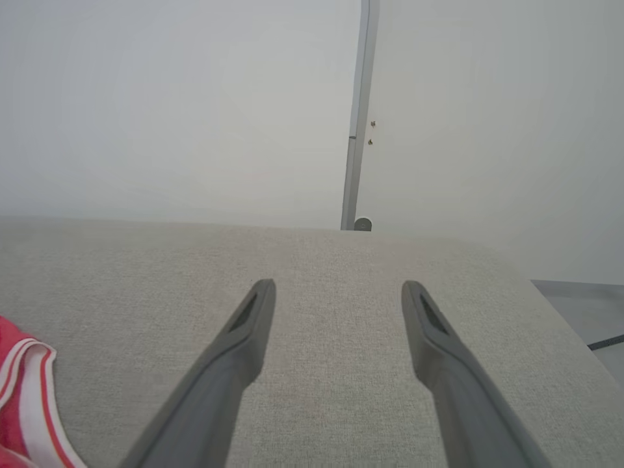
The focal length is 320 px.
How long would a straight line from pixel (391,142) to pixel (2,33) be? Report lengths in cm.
Roughly 75.5 cm.
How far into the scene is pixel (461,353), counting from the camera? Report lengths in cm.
Approximately 7.2 cm.
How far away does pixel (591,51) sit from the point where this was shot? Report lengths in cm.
Roughly 58.1 cm from the viewpoint.
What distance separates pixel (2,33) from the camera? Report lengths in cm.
55.9 cm.
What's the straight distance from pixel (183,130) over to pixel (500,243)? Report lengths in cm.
Roughly 81.3 cm.
